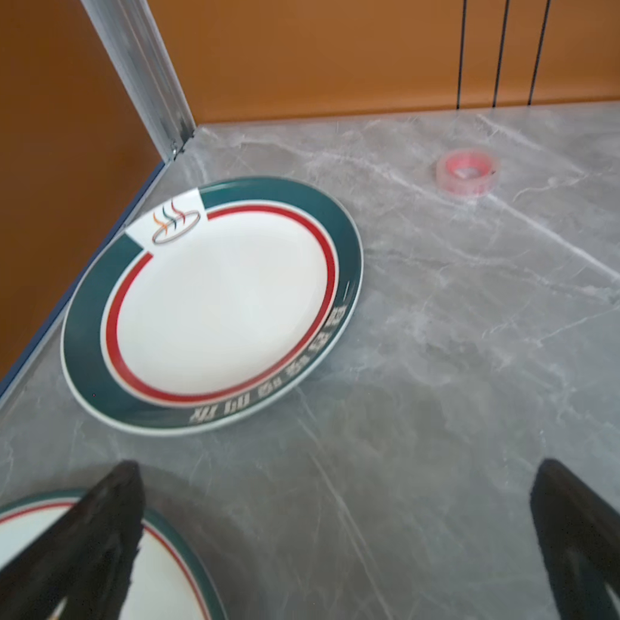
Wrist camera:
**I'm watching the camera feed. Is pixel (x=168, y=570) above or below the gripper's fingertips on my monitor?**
In the picture, pixel (x=168, y=570) is below the gripper's fingertips.

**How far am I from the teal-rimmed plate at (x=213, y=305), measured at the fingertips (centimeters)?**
The distance from the fingertips to the teal-rimmed plate at (x=213, y=305) is 20.5 centimetres.

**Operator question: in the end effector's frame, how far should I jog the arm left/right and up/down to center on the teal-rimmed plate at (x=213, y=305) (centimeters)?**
Aligning the claw with the teal-rimmed plate at (x=213, y=305) in the gripper frame takes 8.5 centimetres to the left and 6.6 centimetres down.

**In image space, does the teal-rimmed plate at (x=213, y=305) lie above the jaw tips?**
Yes.

